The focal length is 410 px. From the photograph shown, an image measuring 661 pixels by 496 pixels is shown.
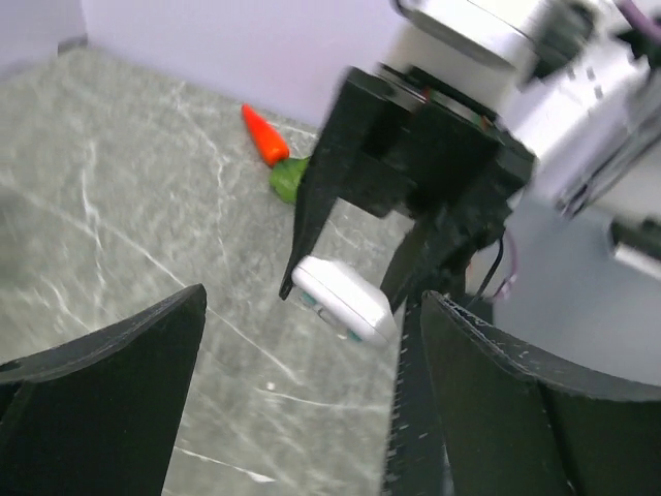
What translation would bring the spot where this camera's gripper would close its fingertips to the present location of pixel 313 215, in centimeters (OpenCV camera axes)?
(-0.2, -3.6, 5.7)

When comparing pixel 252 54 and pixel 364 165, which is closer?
pixel 364 165

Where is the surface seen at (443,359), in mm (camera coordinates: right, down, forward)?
(34, 32, 118)

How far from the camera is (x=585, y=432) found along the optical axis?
0.175 ft

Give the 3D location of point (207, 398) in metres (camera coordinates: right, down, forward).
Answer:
(-0.122, 0.148, 0.403)

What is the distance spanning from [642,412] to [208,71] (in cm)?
87.6

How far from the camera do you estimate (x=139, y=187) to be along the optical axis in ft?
1.85

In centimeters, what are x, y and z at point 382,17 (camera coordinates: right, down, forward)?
(8.8, -38.2, 65.7)

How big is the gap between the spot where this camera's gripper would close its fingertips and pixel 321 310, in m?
0.02

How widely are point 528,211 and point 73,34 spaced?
934mm

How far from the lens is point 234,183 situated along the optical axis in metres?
0.62

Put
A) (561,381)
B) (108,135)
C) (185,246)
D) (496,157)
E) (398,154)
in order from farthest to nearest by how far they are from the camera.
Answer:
1. (108,135)
2. (185,246)
3. (398,154)
4. (496,157)
5. (561,381)

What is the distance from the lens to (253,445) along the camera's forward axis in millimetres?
385

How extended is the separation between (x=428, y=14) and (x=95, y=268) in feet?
1.51

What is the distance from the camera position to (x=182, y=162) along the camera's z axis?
0.62 meters

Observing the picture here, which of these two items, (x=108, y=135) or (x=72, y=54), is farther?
(x=72, y=54)

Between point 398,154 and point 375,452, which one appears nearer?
point 398,154

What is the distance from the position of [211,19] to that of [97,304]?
0.55m

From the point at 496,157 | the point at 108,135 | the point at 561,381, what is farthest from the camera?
the point at 108,135

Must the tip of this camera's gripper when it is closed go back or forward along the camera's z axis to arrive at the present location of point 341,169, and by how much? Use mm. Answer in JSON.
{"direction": "forward", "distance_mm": 47}

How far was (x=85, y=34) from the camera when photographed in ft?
2.60

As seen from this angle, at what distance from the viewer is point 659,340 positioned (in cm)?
61.6

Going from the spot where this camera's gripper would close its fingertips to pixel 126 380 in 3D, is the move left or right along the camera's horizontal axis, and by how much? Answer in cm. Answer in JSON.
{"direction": "left", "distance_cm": 4.1}

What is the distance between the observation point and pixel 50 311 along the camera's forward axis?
0.42 metres

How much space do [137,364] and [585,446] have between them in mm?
92

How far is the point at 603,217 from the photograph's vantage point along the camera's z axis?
81.7 cm

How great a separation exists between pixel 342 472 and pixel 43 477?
0.37m
